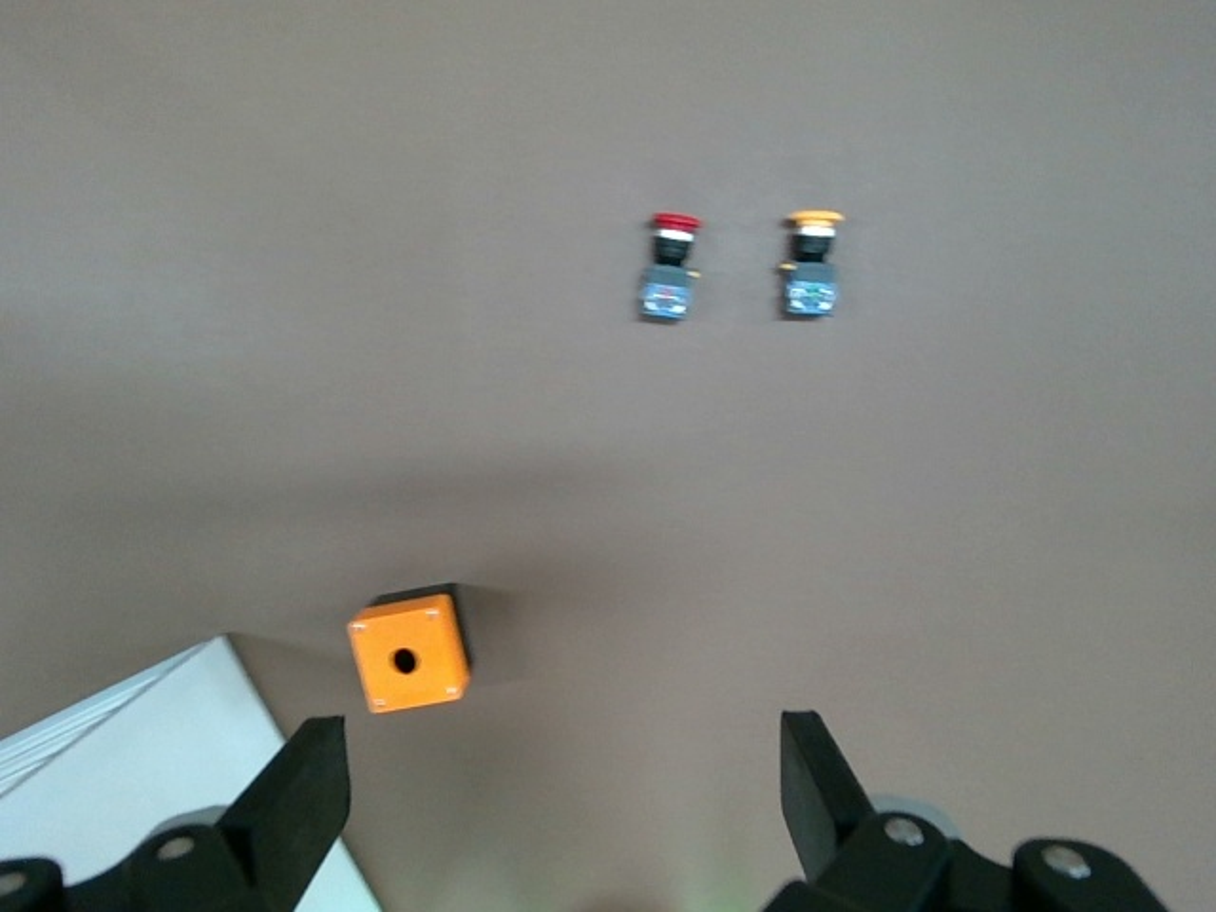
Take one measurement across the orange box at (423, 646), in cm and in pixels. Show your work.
Actual size ≈ 8.2 cm
Endpoints: (355, 660), (462, 639)
Size in pixels = √((462 - 355)² + (660 - 639)²) = 109 px
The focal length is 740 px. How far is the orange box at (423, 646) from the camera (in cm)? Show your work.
Depth = focal length × actual size / size in pixels = 740 × 8.2 / 109 = 55.7 cm
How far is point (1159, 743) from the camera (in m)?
0.640
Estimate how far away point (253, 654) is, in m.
0.640
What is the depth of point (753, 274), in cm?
58.2
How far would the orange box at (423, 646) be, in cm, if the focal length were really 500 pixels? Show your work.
Depth = focal length × actual size / size in pixels = 500 × 8.2 / 109 = 37.6 cm
